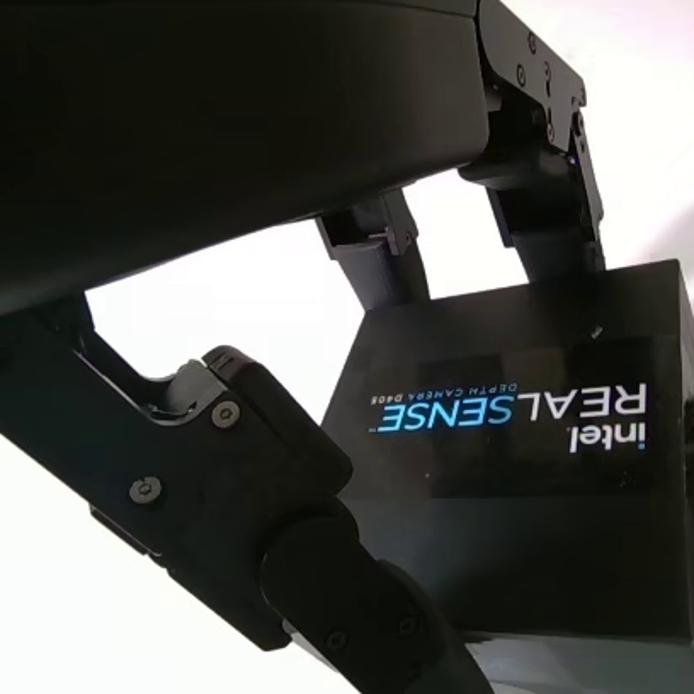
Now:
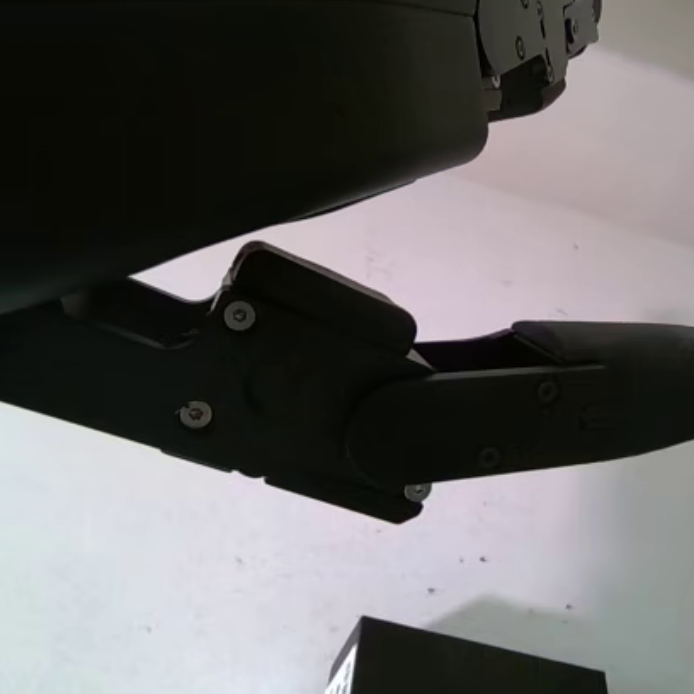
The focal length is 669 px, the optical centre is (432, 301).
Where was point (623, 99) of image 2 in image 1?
out of view
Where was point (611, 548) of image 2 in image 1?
out of view
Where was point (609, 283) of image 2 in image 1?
out of view
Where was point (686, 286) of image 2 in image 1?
out of view
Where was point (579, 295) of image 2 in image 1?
out of view
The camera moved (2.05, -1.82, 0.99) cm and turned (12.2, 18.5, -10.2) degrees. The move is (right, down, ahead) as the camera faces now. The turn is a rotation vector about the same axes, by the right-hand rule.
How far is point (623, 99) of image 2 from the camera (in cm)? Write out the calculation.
Match in image 1: out of view, so can't triangulate
Depth ≈ 51.3 cm
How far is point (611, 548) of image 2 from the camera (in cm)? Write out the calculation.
Match in image 1: out of view, so can't triangulate
Depth ≈ 29.8 cm
